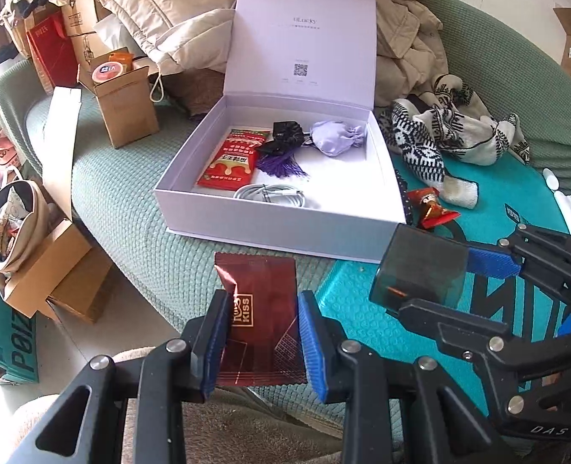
How far is the spot at x=328, y=144 from where the picture was taken? Reply in plain English.
Answer:
Close to 32.4 centimetres.
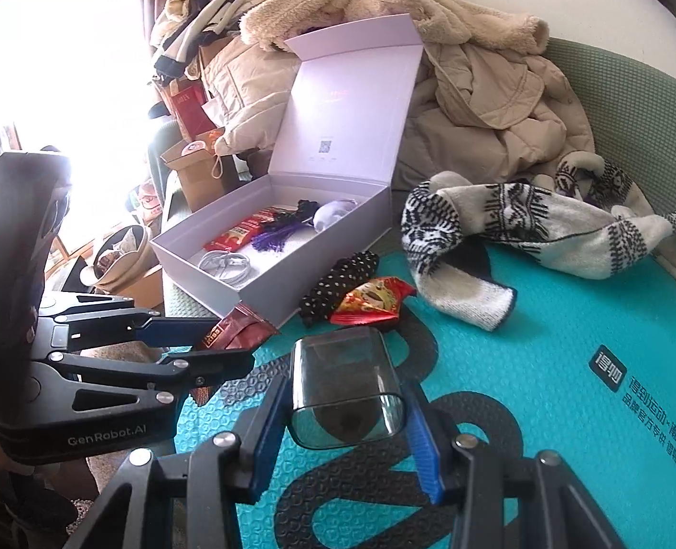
How far is the spot at x=334, y=134 from where the picture was taken? Reply in plain English.
Answer:
Close to 37.4 centimetres.
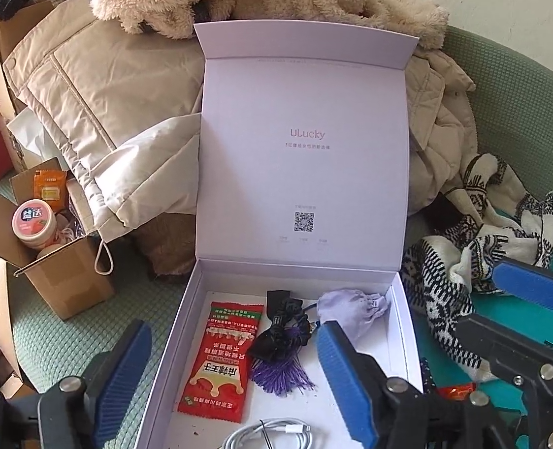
How far is the spot at x=329, y=309 from where the picture was taken? Reply in plain English.
Answer:
Close to 30.9 centimetres.
